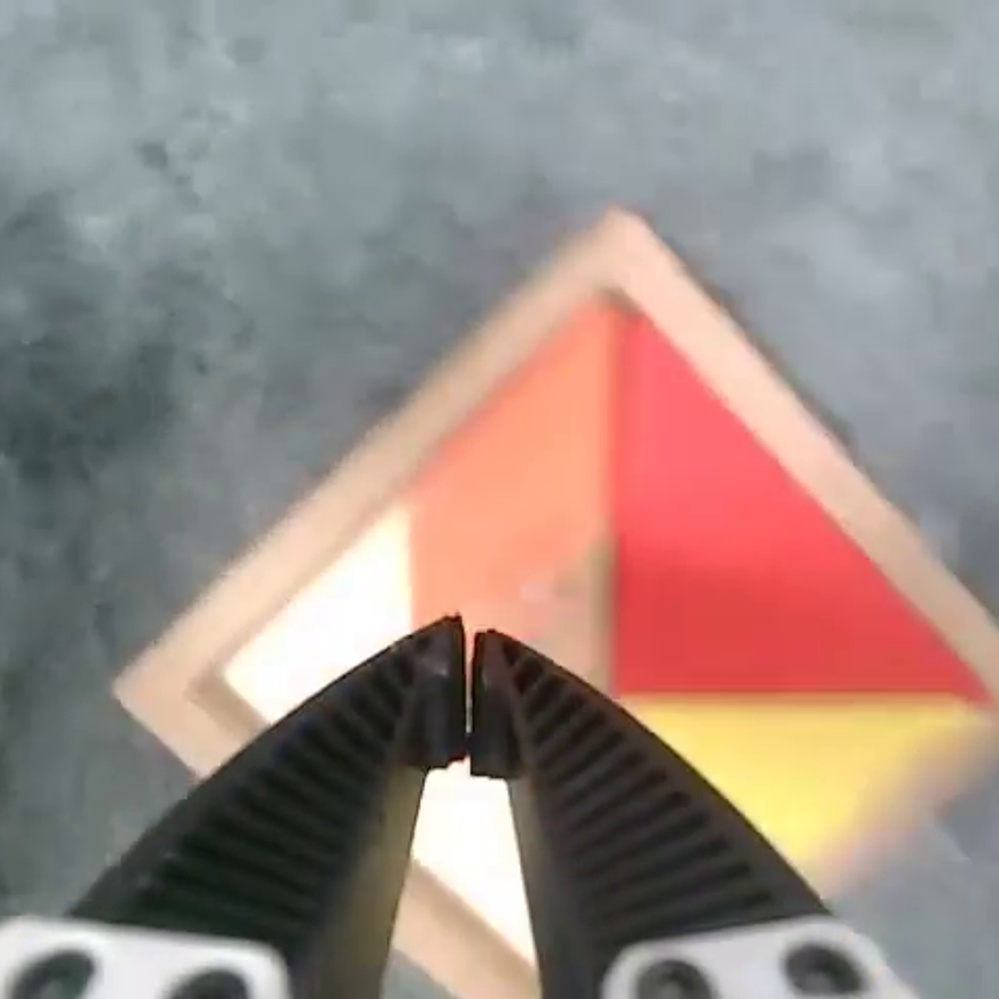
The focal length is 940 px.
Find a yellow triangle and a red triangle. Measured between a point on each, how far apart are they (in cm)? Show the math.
Yellow triangle: pixel (814, 769), depth ≈ 17.5 cm
Red triangle: pixel (750, 594), depth ≈ 16.4 cm
Offset in the image plane ≈ 3.6 cm
Depth offset = 17.5 − 16.4 = 1.1 cm
Distance = √(offset in the image plane² + depth offset²) = √(3.6² + 1.1²) = 3.8 cm
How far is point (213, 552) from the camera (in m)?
0.170
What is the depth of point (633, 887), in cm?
8.4
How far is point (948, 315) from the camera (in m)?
0.166
